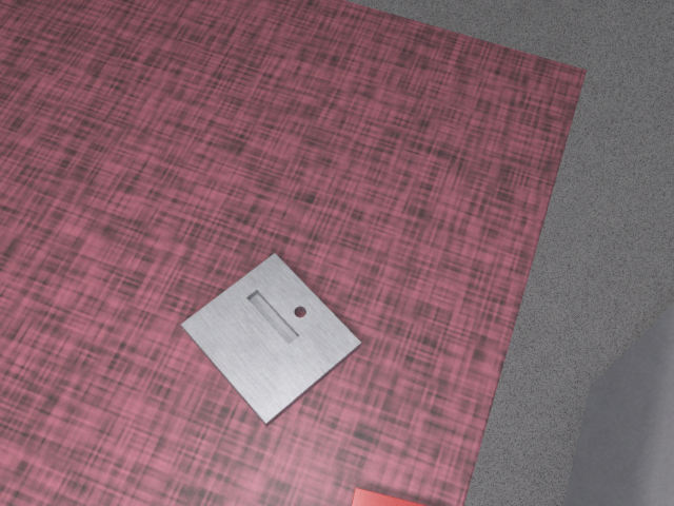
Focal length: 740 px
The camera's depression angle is 62°.
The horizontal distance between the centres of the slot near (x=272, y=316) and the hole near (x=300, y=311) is 3 centimetres.
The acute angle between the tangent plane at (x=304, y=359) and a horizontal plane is 0°.
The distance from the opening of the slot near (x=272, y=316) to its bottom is 1 centimetre.
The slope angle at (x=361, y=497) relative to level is 0°.
